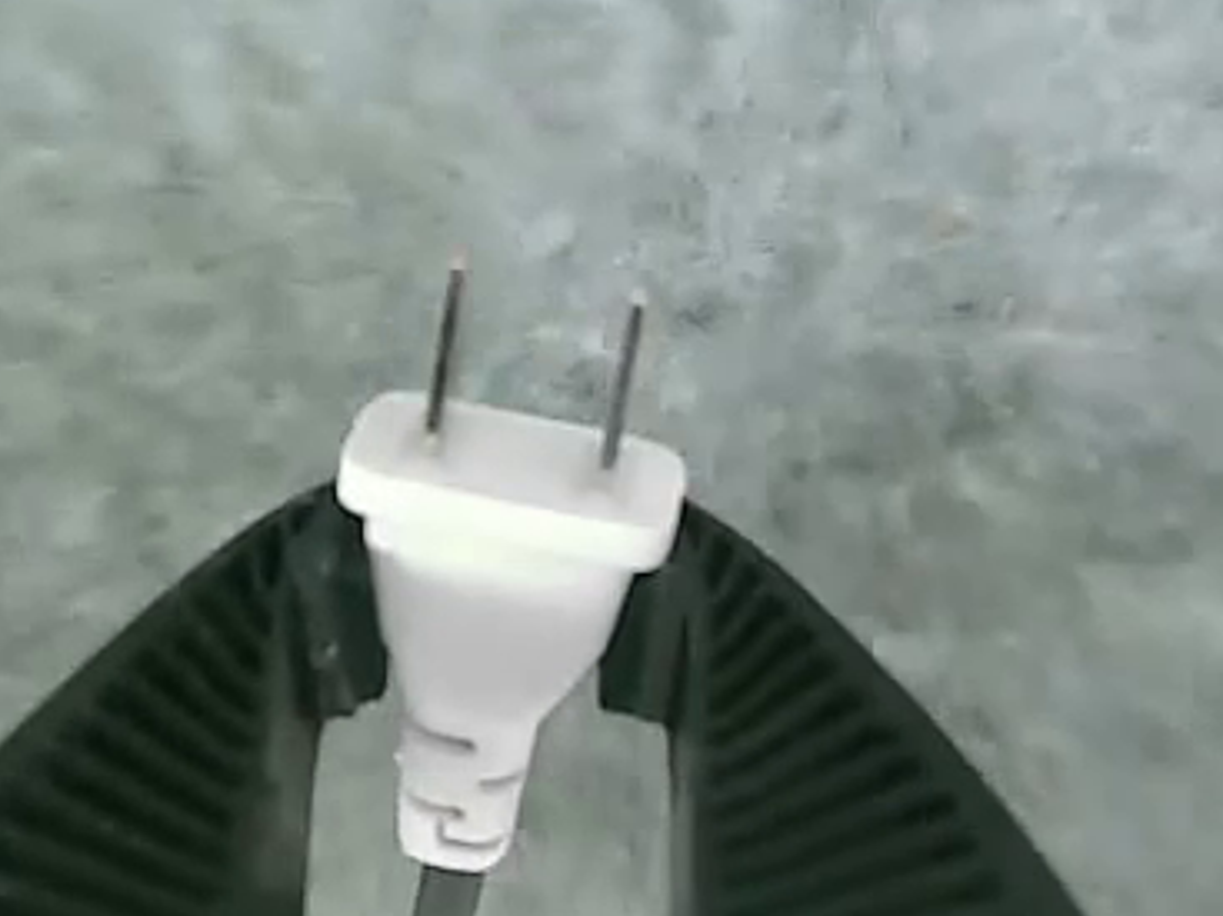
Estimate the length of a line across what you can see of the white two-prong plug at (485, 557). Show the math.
Actual size ≈ 2.5 cm
Endpoints: (340, 478), (612, 627)
Size in the image = √((612 − 340)² + (627 − 478)²) = 310 px
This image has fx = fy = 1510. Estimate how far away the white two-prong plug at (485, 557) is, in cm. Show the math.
Distance from the camera = focal length × actual size / size in the image = 1510 × 2.5 / 310 = 12.2 cm
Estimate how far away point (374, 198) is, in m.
0.174
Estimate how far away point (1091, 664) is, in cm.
20.9
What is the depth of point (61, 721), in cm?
9.7
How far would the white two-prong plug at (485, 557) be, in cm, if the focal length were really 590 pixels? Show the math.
Distance from the camera = focal length × actual size / size in the image = 590 × 2.5 / 310 = 4.8 cm
